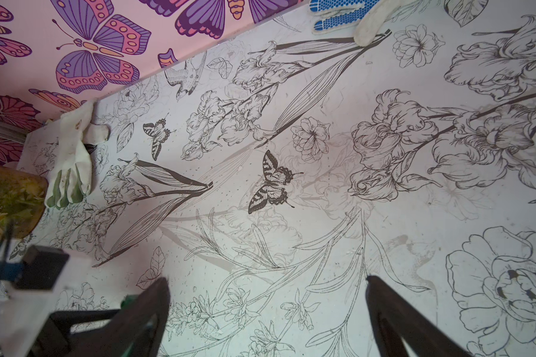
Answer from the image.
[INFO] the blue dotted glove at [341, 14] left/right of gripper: Right.
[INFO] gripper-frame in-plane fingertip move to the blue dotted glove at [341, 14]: 12 cm to the right, 16 cm up.
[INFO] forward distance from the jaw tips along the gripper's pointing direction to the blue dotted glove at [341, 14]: 33 cm.
